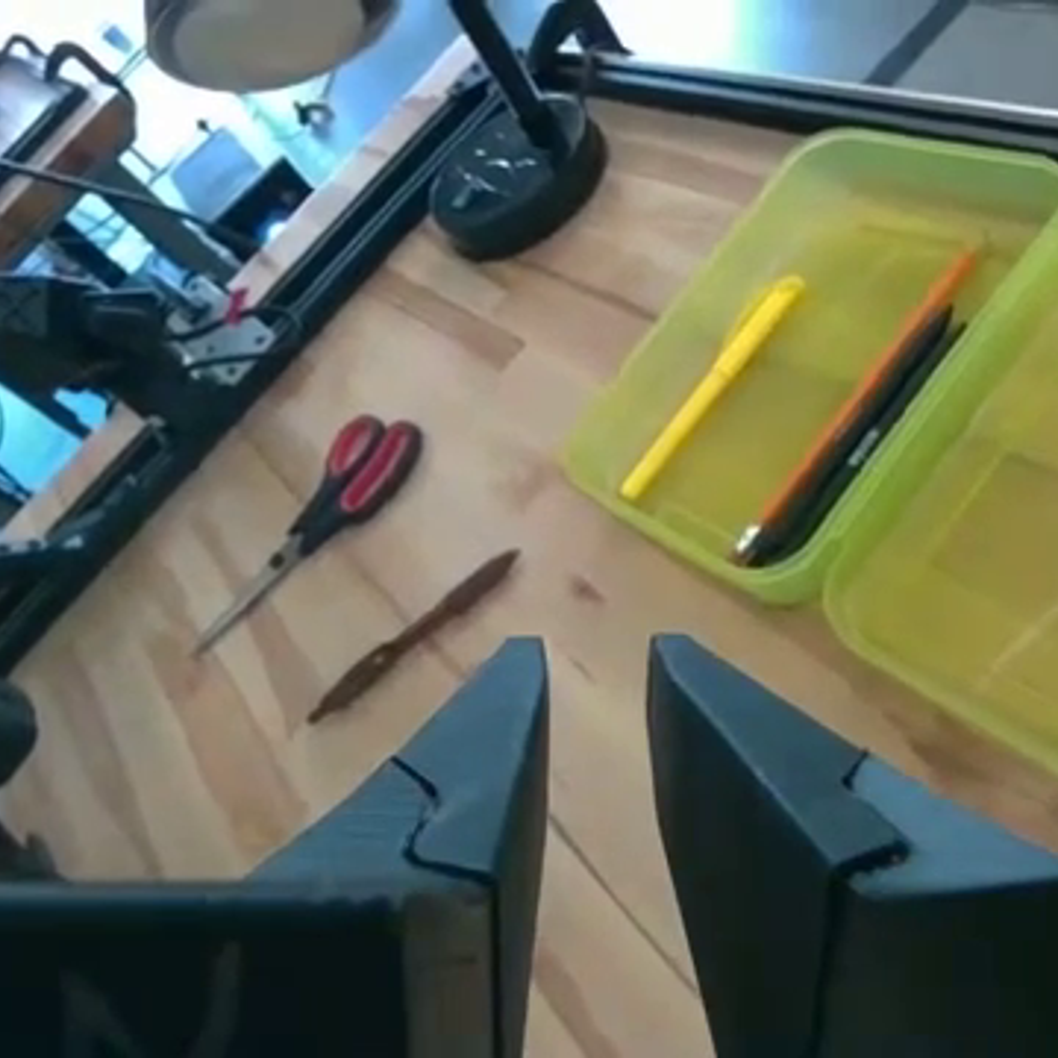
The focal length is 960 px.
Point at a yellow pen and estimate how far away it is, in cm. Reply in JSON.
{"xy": [786, 289], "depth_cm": 46.5}
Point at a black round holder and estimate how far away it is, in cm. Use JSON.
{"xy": [512, 189], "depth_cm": 62.3}
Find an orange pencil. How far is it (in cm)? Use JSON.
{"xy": [956, 274], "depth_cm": 42.1}
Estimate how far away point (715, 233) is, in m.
0.534
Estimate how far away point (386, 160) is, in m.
0.788
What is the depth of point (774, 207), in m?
0.469
